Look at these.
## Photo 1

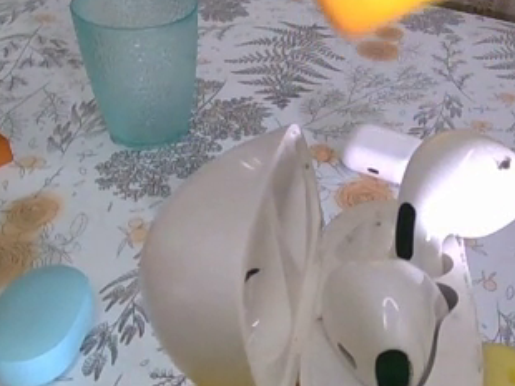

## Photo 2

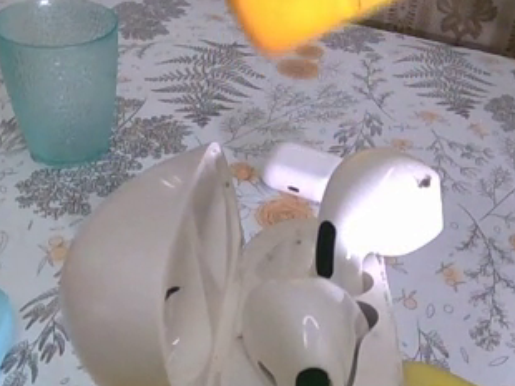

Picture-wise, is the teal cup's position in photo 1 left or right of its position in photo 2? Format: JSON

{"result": "right"}

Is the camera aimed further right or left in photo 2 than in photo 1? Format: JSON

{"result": "right"}

